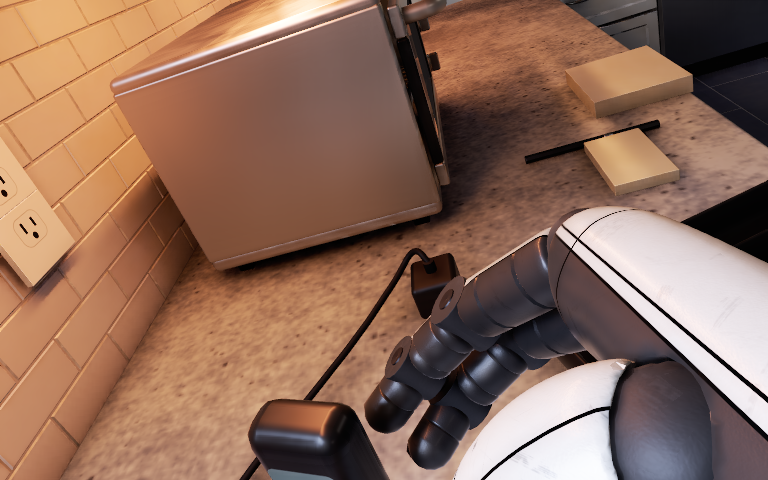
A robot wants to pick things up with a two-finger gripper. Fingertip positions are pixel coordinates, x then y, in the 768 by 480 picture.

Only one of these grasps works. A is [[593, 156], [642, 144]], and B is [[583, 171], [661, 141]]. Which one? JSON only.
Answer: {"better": "B", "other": "too_narrow"}

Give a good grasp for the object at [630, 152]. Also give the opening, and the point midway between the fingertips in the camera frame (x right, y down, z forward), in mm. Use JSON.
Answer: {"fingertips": [[587, 173], [669, 152]], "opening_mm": 82, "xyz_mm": [254, -80, 583]}

